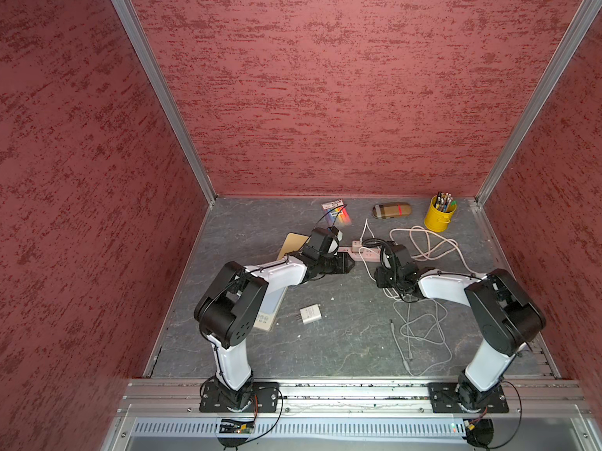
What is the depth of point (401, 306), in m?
0.923
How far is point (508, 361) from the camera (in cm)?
55.3
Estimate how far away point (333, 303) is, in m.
0.931
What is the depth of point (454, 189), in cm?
123.1
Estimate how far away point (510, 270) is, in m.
1.073
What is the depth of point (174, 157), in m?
0.986
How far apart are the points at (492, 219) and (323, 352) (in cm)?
89.5
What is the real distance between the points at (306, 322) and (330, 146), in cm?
62.7
